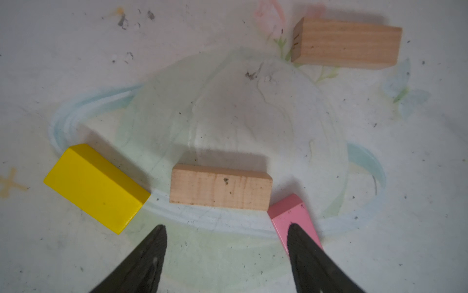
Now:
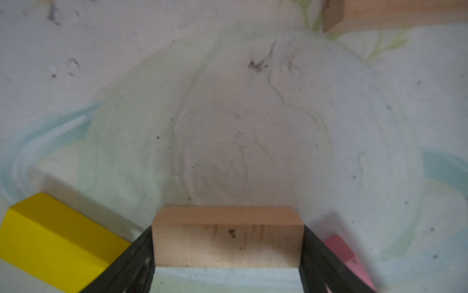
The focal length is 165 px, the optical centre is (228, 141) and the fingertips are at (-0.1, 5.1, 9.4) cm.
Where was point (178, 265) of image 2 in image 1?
[185, 202]
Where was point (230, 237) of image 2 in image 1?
[225, 184]
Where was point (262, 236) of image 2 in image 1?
[246, 185]
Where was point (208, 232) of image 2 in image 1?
[210, 179]
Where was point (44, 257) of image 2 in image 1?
[86, 188]
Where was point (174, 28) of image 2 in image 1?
[201, 44]
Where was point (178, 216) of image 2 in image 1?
[189, 168]
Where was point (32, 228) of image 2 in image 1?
[82, 164]
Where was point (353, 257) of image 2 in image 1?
[302, 205]
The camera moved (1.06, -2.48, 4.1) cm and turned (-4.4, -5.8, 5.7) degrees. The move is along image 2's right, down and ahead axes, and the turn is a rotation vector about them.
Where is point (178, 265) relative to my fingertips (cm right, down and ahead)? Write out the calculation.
Match in image 1: (185, 202)
Lens distortion: small
With the camera's turn undone = (185, 202) rotated by (4.4, 5.8, -5.7) degrees = (209, 190)
Parallax in y = 190 − 265 = -75 px
Pixels from centre = 190 − 141 = 49 px
Depth = (focal length × move down − pixels from centre × move ahead) / parallax = (165 × (-2.48) − 49 × 4.1) / (-75) = (-409.2 − 200.9) / (-75) = -610.1 / (-75) = 8.1 cm
Right of the camera ≈ -2.5 cm
Down from the camera ≈ 5.7 cm
From the fingertips = (right, down, depth) − fingertips = (-2.5, 5.7, 8.1) − (-0.1, 5.1, 9.4) = (-2.4, 0.6, -1.3) cm
Between the fingers? maybe
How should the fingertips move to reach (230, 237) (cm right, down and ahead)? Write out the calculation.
Match in image 1: (225, 184)
Lens distortion: small
With the camera's turn undone = (225, 184) rotated by (4.4, 5.8, -5.7) degrees = (245, 170)
Parallax in y = 170 − 237 = -67 px
Pixels from centre = 170 − 141 = 29 px
Depth = (focal length × move down − pixels from centre × move ahead) / parallax = (165 × (-2.48) − 29 × 4.1) / (-67) = (-409.2 − 118.9) / (-67) = -528.1 / (-67) = 7.9 cm
Right of the camera ≈ 0.1 cm
Down from the camera ≈ 4.3 cm
From the fingertips = (right, down, depth) − fingertips = (0.1, 4.3, 7.9) − (-0.1, 5.1, 9.4) = (0.2, -0.8, -1.5) cm
Between the fingers? maybe
